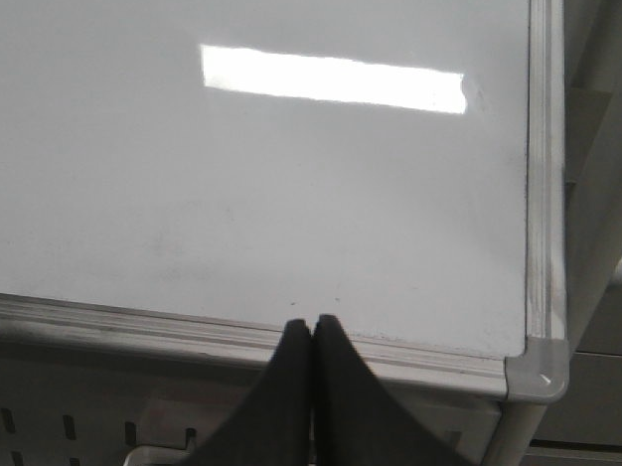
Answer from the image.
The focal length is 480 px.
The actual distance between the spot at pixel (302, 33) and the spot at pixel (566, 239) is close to 18.2 centimeters.
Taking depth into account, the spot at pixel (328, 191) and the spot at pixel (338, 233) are 2.3 centimeters apart.
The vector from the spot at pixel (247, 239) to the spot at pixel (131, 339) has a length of 7.2 centimeters.
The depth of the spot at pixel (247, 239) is 24.9 centimeters.
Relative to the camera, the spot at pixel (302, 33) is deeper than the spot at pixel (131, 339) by 4.3 centimeters.
